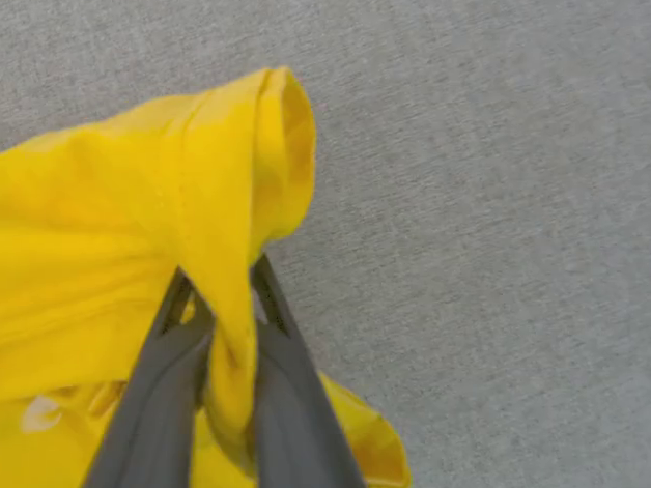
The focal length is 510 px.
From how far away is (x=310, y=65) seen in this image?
18.0cm

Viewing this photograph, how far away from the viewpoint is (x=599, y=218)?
0.19m

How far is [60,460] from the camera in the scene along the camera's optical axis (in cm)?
13.7

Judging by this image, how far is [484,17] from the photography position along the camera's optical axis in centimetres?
19.1

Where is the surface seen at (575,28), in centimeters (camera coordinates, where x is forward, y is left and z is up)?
(19.3, -8.8, 7.7)

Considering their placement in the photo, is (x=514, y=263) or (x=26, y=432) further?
(x=514, y=263)

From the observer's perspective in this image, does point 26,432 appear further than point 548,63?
No

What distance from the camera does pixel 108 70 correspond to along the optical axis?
0.17 m

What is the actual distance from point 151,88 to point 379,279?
0.10 meters

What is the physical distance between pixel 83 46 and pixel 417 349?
0.16 metres

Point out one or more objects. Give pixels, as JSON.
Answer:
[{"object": "garment", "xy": [229, 173]}]

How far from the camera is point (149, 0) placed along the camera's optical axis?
175mm

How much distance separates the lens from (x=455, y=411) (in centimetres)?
17.6

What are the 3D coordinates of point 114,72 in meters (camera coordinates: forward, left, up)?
(0.170, 0.075, 0.062)

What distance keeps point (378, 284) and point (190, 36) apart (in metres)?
0.11

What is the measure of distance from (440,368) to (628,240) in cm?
7.5

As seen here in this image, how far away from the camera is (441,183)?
7.15 inches

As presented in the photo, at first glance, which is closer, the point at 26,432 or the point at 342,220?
the point at 26,432
